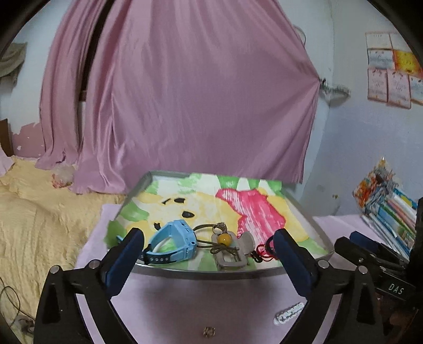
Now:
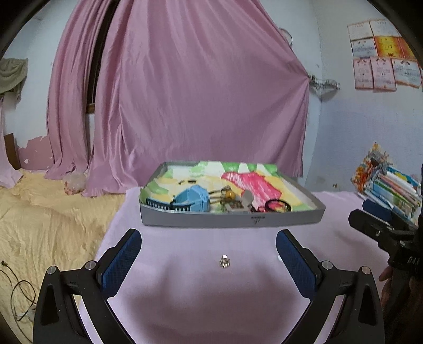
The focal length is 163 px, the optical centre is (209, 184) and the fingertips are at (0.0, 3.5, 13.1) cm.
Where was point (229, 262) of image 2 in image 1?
[214, 333]
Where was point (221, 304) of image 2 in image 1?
out of view
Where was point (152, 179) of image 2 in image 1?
[131, 197]
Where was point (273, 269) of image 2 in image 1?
[267, 337]
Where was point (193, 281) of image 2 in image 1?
out of view
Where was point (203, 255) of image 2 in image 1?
[184, 322]
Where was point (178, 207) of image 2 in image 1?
[154, 257]
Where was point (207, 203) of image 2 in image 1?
[193, 249]
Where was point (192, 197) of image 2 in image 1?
[174, 239]
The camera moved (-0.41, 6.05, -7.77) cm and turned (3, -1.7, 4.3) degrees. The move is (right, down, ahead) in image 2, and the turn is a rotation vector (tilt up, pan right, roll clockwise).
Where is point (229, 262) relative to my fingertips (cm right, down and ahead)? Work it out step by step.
Match in image 1: (214, 333)
Lens distortion: too large to triangulate
Estimated depth ≈ 18.6 cm
Right of the camera ≈ 2.5 cm
Down from the camera ≈ 9.8 cm
Offset = (right, down, depth) − fingertips = (2.5, 9.8, 18.6) − (0.0, 3.5, 13.1) = (2.5, 6.3, 5.5) cm
If I closed now, would that point be between the fingertips? no
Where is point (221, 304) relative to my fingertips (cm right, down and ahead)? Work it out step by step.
Match in image 1: out of view, so can't triangulate
Estimated depth ≈ 13.2 cm
Right of the camera ≈ 1.2 cm
Down from the camera ≈ 12.1 cm
Offset = (right, down, depth) − fingertips = (1.2, 12.1, 13.2) − (0.0, 3.5, 13.1) = (1.2, 8.6, 0.1) cm
If I closed now, would that point be between the fingertips? no
